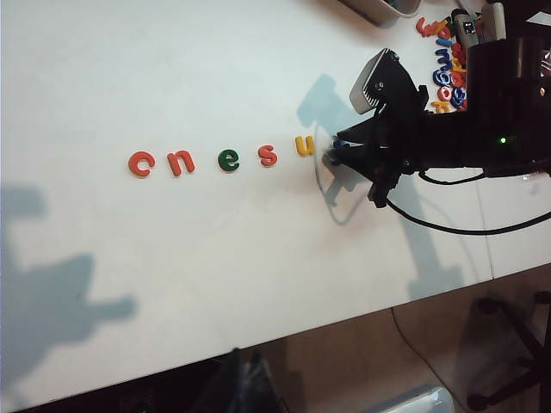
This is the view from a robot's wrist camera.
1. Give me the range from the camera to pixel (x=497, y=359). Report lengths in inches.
68
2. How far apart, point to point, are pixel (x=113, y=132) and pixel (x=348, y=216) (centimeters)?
29
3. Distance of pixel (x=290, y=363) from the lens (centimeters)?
127
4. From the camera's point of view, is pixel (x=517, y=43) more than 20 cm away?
yes
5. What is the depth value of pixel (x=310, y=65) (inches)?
20
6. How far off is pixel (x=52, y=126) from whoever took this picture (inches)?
14
